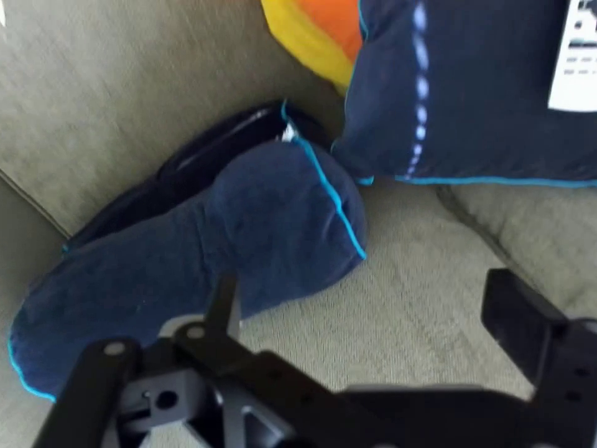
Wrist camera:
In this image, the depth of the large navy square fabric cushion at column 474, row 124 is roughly 0.426 m.
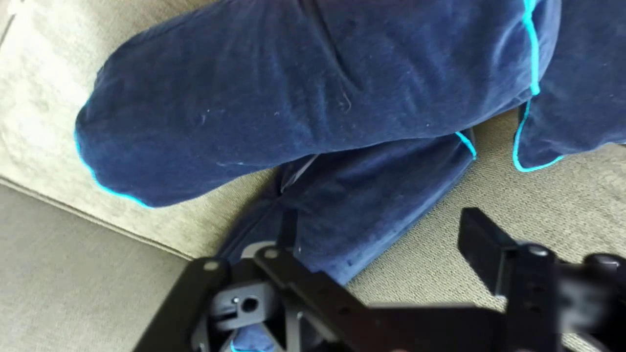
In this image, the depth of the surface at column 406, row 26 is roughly 0.224 m.
